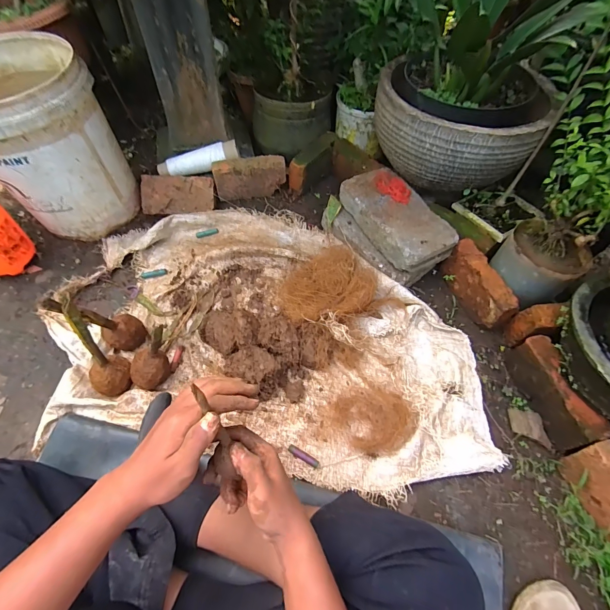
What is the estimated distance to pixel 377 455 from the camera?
603 mm

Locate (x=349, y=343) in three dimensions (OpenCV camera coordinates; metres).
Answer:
(0.091, 0.079, 0.679)

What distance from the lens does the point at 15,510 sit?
16.96 inches

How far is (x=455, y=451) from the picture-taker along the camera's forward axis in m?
0.595

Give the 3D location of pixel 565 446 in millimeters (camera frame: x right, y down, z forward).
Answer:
(463, 252, 588)

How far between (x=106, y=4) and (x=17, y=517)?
180.1cm

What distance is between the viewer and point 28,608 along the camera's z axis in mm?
257

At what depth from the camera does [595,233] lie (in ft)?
2.015

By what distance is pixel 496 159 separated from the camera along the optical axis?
26.23 inches

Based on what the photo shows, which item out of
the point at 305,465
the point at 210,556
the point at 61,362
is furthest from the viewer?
the point at 61,362

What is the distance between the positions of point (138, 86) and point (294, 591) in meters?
1.522

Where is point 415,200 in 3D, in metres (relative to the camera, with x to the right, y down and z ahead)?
(0.264, -0.250, 0.789)

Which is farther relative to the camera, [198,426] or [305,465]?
[305,465]

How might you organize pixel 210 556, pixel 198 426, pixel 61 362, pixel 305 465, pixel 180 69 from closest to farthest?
pixel 198 426
pixel 210 556
pixel 305 465
pixel 61 362
pixel 180 69

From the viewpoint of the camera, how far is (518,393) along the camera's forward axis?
67.2cm

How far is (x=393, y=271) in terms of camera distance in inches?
30.12

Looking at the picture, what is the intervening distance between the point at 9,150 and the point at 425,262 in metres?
0.880

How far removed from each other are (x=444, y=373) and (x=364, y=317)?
0.666 feet

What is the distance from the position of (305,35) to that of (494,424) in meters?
1.069

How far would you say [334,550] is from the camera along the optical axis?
1.316 feet

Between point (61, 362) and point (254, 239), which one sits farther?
point (254, 239)

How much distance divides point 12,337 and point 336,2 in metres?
1.226

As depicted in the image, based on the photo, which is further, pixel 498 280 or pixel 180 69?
pixel 180 69
